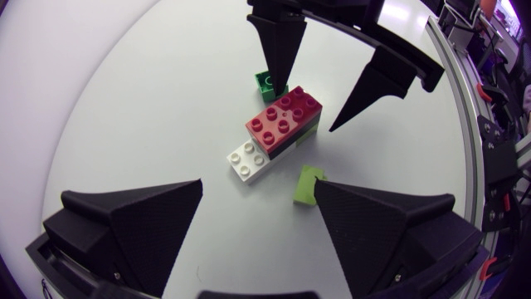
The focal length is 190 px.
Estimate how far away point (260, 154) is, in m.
0.178
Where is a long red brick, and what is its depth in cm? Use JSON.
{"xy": [285, 120], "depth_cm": 15.3}
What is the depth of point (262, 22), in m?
0.131
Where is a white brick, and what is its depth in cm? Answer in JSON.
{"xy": [248, 158], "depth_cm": 17.9}
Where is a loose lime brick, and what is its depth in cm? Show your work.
Location: (309, 184)
Opposite edges: (304, 204), (316, 167)
Size in pixels = sqrt((316 - 304)^2 + (204 - 167)^2) = 39 px
Real size: about 3.2 cm
Depth = focal length * real size / size in pixels = 190 * 3.2 / 39 = 15.6 cm
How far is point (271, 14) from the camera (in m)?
0.124
